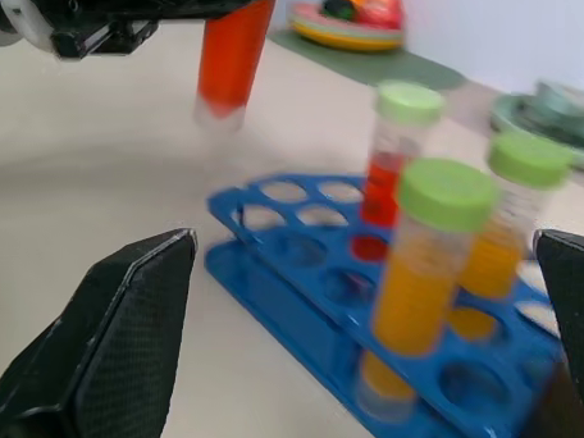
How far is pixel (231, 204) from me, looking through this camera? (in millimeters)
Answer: 286 millimeters.
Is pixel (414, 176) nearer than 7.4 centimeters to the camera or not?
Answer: No.
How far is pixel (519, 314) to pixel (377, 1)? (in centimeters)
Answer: 68.5 centimeters.
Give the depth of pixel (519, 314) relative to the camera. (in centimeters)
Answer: 24.1 centimeters.
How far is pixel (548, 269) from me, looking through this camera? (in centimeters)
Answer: 9.2 centimeters.
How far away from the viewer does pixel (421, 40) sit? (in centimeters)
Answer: 81.5 centimeters.
